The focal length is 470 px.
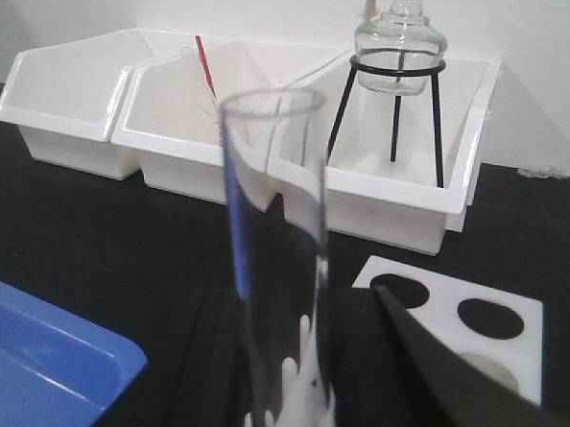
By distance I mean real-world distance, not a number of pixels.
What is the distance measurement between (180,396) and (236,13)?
0.582 metres

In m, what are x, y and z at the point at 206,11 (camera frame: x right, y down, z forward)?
(-0.099, -0.257, 0.599)

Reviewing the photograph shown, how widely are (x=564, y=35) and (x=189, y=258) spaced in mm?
409

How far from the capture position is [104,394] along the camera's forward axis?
248 mm

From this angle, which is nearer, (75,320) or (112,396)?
(112,396)

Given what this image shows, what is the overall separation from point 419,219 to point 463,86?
0.694ft

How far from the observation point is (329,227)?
0.410m

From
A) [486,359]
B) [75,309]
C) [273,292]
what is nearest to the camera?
[273,292]

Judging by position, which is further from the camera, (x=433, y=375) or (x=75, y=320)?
(x=75, y=320)

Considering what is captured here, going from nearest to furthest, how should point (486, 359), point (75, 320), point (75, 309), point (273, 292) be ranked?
point (273, 292) < point (75, 320) < point (486, 359) < point (75, 309)

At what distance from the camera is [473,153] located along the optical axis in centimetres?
33.5

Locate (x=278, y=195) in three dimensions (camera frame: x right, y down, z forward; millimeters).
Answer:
(-1, -3, 79)

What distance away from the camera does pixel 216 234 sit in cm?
40.9

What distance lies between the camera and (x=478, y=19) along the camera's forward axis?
47.7 cm

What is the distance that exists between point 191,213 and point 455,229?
23.8 centimetres

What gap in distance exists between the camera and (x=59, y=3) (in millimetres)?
692

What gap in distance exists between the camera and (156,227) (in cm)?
41.6

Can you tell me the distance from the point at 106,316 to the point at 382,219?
8.36 inches

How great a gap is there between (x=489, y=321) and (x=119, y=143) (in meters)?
0.338

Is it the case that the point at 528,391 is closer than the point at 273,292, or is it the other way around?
the point at 273,292

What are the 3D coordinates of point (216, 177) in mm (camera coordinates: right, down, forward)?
(-62, -32, 427)

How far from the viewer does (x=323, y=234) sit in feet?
0.333

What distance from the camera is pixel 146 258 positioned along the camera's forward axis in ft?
1.236
